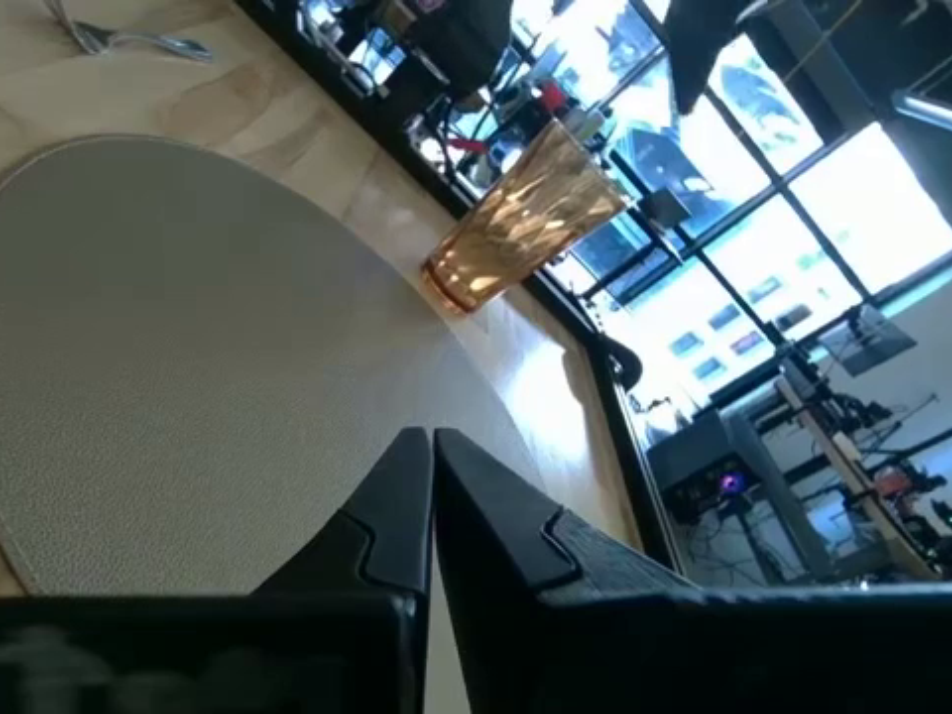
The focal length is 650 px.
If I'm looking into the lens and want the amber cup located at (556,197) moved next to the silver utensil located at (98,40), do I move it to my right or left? right
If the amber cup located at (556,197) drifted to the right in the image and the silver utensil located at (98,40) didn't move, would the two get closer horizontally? no
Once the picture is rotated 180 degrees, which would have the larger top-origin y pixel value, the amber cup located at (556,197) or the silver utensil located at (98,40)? the silver utensil
